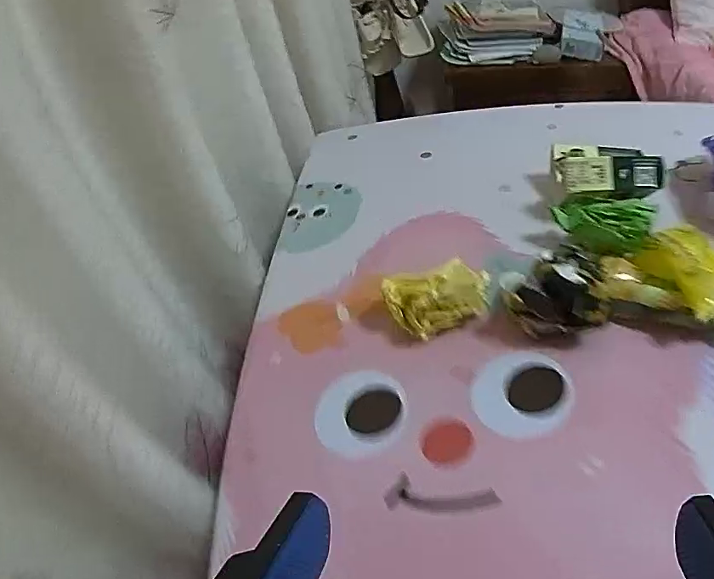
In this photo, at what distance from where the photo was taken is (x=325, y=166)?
63.1 centimetres

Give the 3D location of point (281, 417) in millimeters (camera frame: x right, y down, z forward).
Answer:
(-61, 96, 400)

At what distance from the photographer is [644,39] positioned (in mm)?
1075

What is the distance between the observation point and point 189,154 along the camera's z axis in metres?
0.470

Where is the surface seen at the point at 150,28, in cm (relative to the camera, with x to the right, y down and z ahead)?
(-19.1, -22.5, 39.1)

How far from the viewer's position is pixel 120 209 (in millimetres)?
412

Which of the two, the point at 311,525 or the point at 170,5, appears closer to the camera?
the point at 311,525

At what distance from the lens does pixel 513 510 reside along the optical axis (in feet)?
0.966

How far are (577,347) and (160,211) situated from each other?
1.257 feet

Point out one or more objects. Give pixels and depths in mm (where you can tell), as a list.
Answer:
- yellow wrapper (433, 297): 395 mm
- dark crumpled wrapper (555, 297): 349 mm
- curtain (11, 212)
- yellow bag (699, 276): 318 mm
- green wrapper (602, 216): 396 mm
- small dark-and-cream box (606, 171): 418 mm

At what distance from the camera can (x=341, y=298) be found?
46.0 centimetres

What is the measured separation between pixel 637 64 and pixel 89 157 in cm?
119.7

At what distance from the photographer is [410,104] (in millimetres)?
1524

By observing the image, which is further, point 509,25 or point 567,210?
point 509,25

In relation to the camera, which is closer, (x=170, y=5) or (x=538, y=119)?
(x=170, y=5)

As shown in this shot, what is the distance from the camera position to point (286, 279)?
500mm

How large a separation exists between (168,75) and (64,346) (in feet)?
0.803

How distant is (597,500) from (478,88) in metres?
1.148
